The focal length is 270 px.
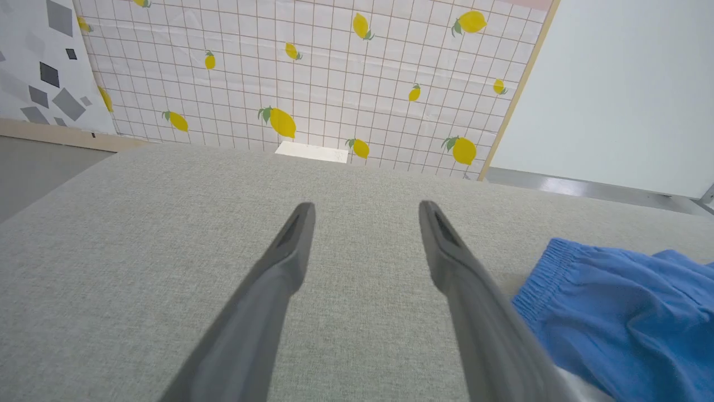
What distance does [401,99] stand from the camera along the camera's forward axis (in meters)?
0.790

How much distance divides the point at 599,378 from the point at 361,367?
0.145 m

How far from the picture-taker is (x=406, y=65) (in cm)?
73.9

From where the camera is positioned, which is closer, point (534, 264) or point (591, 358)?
point (591, 358)

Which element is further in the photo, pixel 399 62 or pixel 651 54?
pixel 651 54

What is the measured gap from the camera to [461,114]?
805mm

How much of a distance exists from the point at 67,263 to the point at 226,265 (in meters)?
0.117

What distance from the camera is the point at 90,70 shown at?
30.19 inches

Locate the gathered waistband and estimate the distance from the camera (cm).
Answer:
(544, 273), 21.2 cm

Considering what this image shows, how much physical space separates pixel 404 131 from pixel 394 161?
107 millimetres

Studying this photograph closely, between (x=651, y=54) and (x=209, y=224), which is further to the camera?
(x=651, y=54)

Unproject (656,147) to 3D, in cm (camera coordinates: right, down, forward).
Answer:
(118.5, -16.8, 101.1)

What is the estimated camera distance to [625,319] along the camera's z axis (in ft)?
0.547

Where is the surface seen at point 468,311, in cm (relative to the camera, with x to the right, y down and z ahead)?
(2.7, 2.9, 6.5)

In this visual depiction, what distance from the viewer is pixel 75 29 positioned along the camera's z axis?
0.703m

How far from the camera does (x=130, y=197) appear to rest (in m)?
0.263

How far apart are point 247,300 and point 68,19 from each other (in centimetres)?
109.6

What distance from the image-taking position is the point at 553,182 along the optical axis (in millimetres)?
1122
